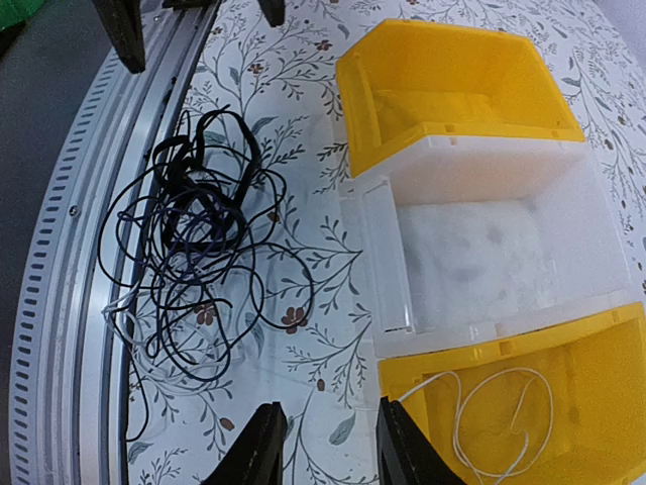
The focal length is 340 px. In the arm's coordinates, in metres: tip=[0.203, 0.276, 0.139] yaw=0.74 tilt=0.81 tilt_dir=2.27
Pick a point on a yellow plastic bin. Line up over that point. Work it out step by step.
Yellow plastic bin: at (416, 80)
Where the gripper would land: (320, 389)
Error right in the picture ≈ 0.092 m
Error up in the picture ≈ 0.255 m
Picture right, in the arm's axes = (cos(yaw), sin(yaw)) = (cos(0.74), sin(0.74)) = (0.738, 0.674)
Picture up, in the arm's axes = (-sin(yaw), cos(yaw)) = (-0.674, 0.738)
Move = error right * picture right + error up * picture up = 0.092 * (0.738, 0.674) + 0.255 * (-0.674, 0.738) = (-0.104, 0.250) m
Goal = tip + move = (0.203, 0.276) + (-0.104, 0.250) = (0.099, 0.526) m
Length of the move = sqrt((-0.104)^2 + 0.250^2) = 0.271 m
Lined up before the move (within 0.02 m)? 0.271 >= 0.02, so no
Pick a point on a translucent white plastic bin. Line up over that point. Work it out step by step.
Translucent white plastic bin: at (490, 237)
Where the gripper would land: (320, 389)
Error right in the picture ≈ 0.136 m
Error up in the picture ≈ 0.105 m
Picture right, in the arm's axes = (cos(yaw), sin(yaw)) = (cos(0.74), sin(0.74)) = (0.738, 0.674)
Picture up, in the arm's axes = (-sin(yaw), cos(yaw)) = (-0.674, 0.738)
Move = error right * picture right + error up * picture up = 0.136 * (0.738, 0.674) + 0.105 * (-0.674, 0.738) = (0.030, 0.169) m
Goal = tip + move = (0.203, 0.276) + (0.030, 0.169) = (0.233, 0.445) m
Length of the move = sqrt(0.030^2 + 0.169^2) = 0.172 m
Lined up before the move (within 0.02 m)? 0.172 >= 0.02, so no
